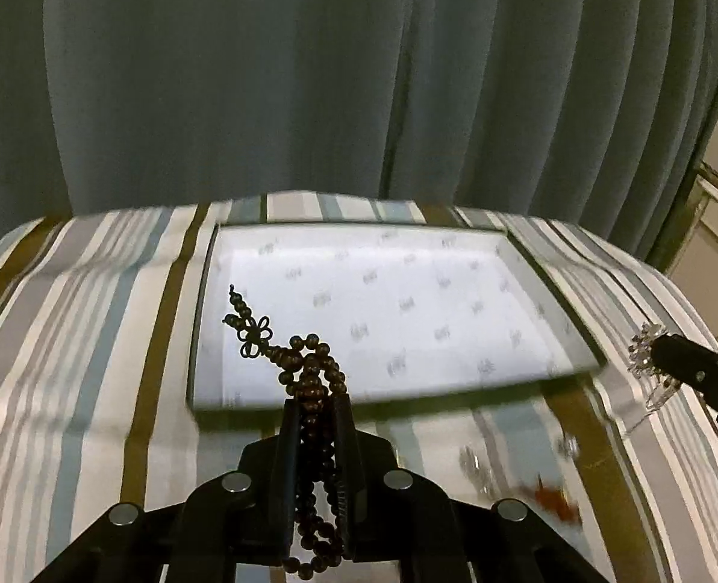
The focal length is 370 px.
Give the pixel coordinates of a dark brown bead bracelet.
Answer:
[308, 367]

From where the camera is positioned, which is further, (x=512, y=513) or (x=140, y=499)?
(x=140, y=499)

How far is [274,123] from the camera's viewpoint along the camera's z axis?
2.008 ft

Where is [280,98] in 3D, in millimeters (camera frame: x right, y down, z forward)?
(-129, -346, 582)

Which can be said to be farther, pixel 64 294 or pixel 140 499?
pixel 64 294

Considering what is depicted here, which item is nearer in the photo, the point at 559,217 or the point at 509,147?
the point at 509,147

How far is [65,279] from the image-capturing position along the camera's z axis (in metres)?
0.29

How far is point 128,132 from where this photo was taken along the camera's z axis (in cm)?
54.0

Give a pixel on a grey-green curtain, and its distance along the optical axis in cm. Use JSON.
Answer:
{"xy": [284, 65], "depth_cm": 54.4}

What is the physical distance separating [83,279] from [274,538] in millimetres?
355

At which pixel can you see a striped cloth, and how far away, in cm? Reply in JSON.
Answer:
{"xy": [12, 397], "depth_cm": 18.2}

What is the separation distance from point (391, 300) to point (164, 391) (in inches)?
8.12

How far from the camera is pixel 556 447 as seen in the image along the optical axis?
23.5 centimetres

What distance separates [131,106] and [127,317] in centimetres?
48.0

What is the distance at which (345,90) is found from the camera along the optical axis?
0.60m

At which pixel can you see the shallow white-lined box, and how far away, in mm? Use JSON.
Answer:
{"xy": [374, 300], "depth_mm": 331}

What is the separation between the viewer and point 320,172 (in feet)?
2.29

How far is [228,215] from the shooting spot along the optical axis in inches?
17.18

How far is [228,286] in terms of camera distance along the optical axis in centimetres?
31.8

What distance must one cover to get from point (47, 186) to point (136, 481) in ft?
2.35

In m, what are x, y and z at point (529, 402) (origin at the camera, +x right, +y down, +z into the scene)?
(0.139, 0.086, 0.265)
